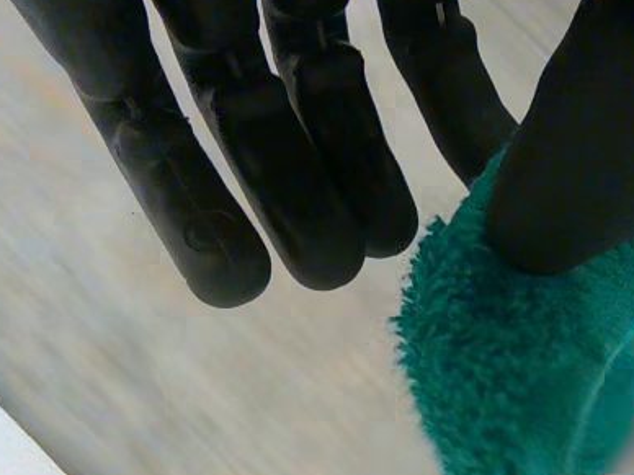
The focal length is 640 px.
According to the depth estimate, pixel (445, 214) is 56.2 cm from the camera.
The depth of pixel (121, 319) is 58.4 cm.
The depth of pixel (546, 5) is 56.6 cm.
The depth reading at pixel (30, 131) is 60.7 cm.
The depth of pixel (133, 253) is 58.8 cm.
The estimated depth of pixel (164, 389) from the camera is 57.4 cm.
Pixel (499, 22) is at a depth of 57.0 cm.
